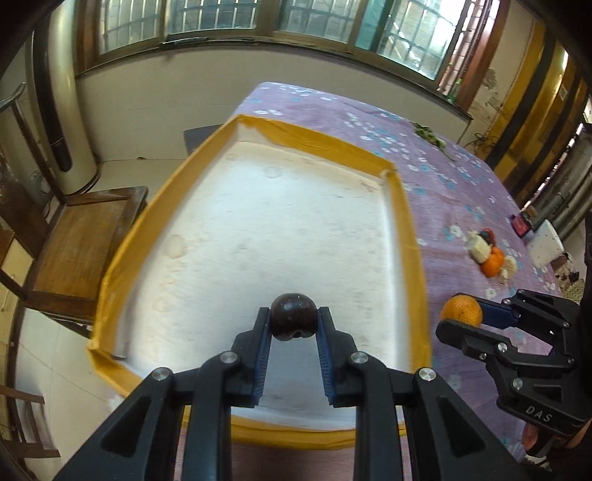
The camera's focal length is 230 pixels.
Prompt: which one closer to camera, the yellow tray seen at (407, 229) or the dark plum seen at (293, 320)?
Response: I'd say the dark plum.

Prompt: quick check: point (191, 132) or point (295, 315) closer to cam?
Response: I'd say point (295, 315).

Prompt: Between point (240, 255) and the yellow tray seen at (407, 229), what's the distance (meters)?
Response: approx 0.168 meters

